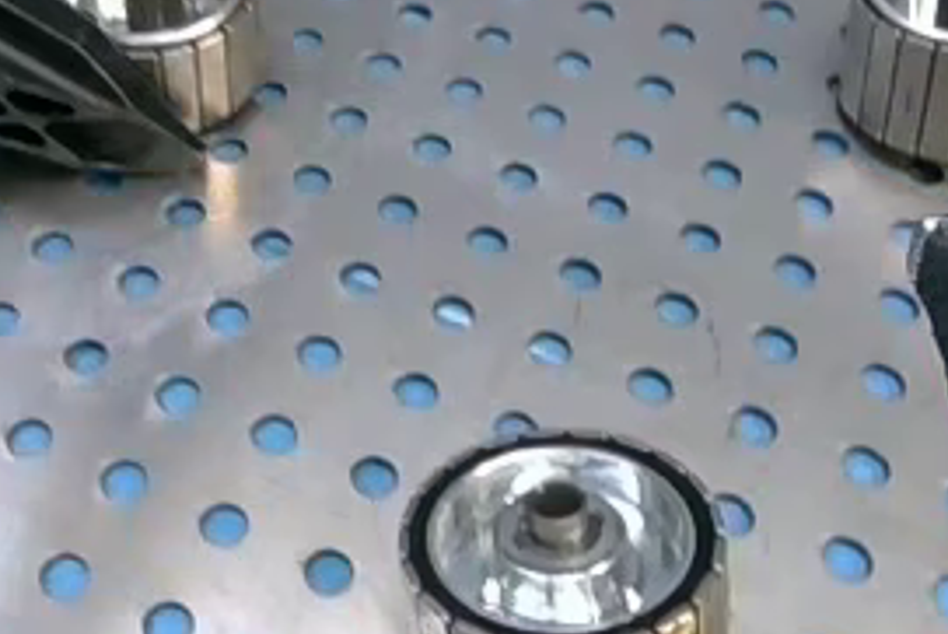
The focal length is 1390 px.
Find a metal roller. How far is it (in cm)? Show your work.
Pixel: (561, 551)
Endpoints: (418, 612), (725, 612)
Span in pixels = 725 - 418 = 307 px
Physical span ≈ 3.3 cm
Distance from the camera = focal length · physical span / span in pixels = 1390 · 3.3 / 307 = 14.9 cm
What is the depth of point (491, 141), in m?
0.23
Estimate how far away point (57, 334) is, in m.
0.20
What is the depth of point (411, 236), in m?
0.22
